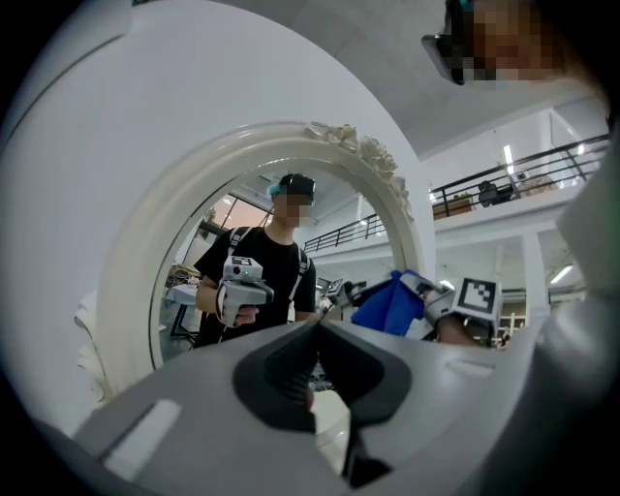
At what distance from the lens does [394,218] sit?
31.1cm

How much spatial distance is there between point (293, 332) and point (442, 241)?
9.183 feet

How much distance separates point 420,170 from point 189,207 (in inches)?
37.46

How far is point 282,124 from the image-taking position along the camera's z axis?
0.166m

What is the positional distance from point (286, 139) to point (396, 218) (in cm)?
27.8

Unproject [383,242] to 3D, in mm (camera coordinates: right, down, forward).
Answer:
(1435, -126, 2855)

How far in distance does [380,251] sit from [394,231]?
2902 mm

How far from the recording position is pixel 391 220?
0.318 metres

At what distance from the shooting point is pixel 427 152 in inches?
104.86

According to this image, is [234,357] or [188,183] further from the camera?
[188,183]

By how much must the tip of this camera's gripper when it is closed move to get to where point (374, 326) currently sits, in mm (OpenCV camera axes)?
(115, 105, 153)

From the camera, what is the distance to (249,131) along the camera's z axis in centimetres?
14.2

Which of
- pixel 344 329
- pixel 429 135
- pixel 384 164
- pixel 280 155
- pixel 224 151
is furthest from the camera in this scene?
pixel 429 135

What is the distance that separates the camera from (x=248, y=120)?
0.483ft

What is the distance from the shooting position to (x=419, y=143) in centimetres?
268.3

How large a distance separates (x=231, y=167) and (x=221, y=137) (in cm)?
4.1

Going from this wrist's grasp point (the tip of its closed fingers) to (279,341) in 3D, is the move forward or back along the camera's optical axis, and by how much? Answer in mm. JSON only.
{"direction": "back", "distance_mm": 35}

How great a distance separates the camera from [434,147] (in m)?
2.503

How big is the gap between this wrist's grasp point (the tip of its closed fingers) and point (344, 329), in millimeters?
23

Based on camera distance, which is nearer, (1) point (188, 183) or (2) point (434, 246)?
(1) point (188, 183)

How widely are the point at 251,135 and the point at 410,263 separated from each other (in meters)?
0.393

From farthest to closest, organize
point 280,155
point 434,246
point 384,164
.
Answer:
point 434,246
point 384,164
point 280,155

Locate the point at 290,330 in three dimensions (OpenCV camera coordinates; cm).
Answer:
(-1.6, 5.5, 9.0)

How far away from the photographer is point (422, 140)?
101.94 inches

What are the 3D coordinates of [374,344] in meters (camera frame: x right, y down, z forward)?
(0.033, 0.052, 0.068)

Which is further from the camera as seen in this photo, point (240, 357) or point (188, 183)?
point (188, 183)

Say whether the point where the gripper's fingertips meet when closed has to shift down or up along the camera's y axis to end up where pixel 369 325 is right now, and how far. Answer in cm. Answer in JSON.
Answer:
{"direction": "down", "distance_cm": 10.3}
